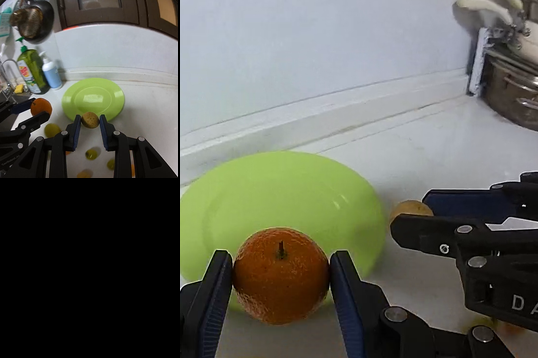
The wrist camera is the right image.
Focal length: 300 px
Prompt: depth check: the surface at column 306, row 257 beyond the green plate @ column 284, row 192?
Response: No

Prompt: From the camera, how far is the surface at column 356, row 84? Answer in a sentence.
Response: I'd estimate 45.9 centimetres.

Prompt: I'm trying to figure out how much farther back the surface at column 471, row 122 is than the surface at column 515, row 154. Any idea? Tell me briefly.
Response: 7.4 centimetres.

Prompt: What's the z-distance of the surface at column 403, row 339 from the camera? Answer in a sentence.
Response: The camera is 7.1 centimetres from the surface at column 403, row 339.

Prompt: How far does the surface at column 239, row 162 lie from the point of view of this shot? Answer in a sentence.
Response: The surface at column 239, row 162 sits about 34.9 centimetres away.

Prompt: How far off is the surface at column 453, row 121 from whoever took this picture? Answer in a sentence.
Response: The depth is 55.4 centimetres.

